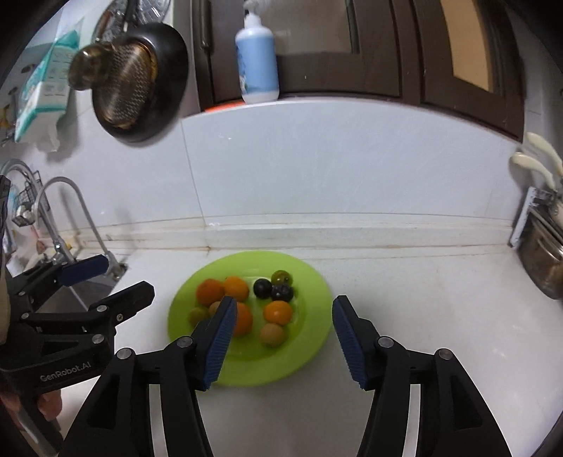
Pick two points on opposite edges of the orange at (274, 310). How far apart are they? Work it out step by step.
Actual size ≈ 3.5 cm
Edges: (263, 308), (292, 315)
Size in pixels = √((292 - 263)² + (315 - 308)²) = 30 px
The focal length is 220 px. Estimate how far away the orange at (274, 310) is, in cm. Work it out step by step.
Depth = focal length · actual size / size in pixels = 220 · 3.5 / 30 = 25.7 cm
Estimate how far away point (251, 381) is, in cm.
18.2
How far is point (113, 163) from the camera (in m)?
0.321
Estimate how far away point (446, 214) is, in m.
0.327
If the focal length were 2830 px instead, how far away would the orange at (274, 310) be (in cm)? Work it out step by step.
Depth = focal length · actual size / size in pixels = 2830 · 3.5 / 30 = 330.2 cm
